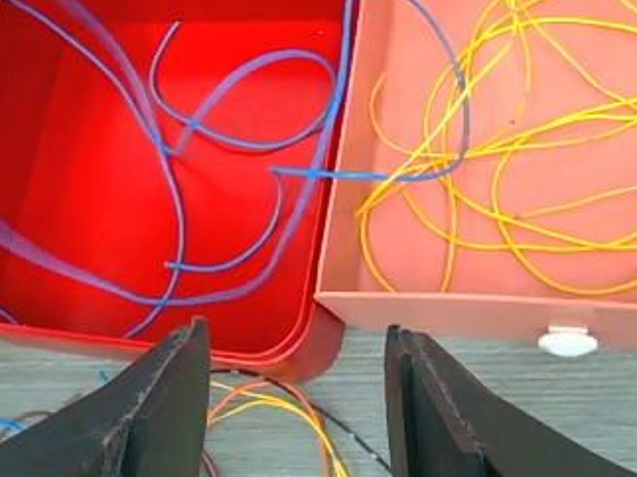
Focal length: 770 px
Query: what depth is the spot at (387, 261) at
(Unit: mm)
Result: 350mm
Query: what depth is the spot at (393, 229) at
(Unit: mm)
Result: 354mm
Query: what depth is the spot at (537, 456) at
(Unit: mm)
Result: 85mm
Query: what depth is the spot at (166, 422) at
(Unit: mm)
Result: 108mm
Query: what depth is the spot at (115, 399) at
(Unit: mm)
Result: 104mm
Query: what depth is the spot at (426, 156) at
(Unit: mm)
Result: 361mm
